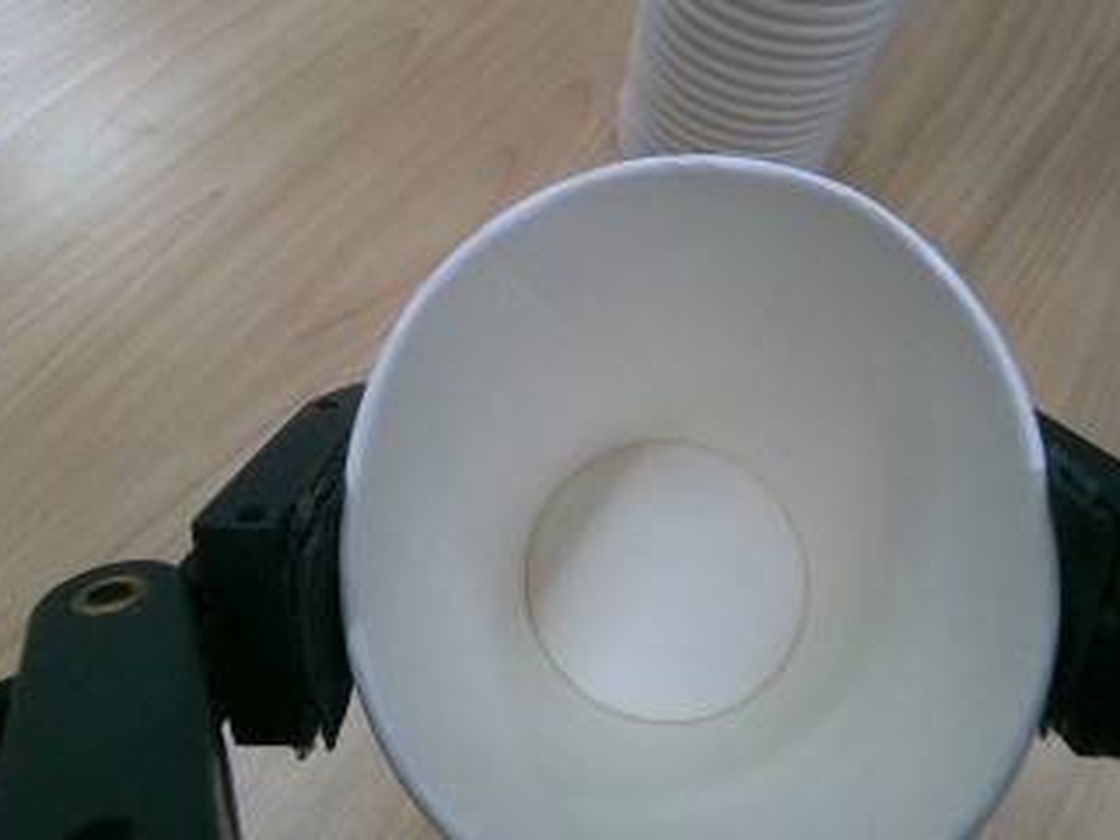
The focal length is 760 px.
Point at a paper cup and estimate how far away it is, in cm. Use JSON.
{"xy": [701, 617], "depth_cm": 12.0}
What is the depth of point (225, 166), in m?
0.24
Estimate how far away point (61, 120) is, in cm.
24.6
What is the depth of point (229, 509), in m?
0.07
